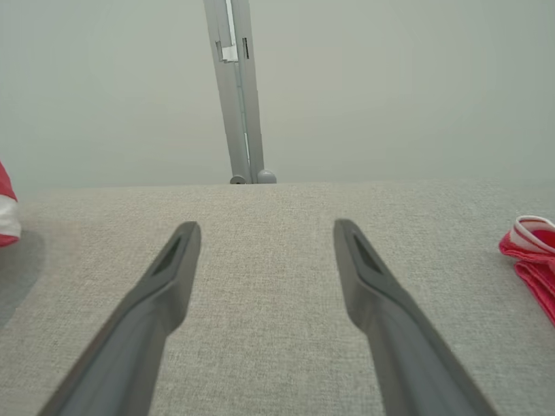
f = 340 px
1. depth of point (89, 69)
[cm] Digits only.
62.8
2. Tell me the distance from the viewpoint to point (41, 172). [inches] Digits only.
30.4
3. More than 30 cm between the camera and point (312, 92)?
yes
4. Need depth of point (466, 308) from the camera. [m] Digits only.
0.221
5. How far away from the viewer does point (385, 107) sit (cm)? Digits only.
62.3
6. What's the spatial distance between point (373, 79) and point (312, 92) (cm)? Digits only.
10.7
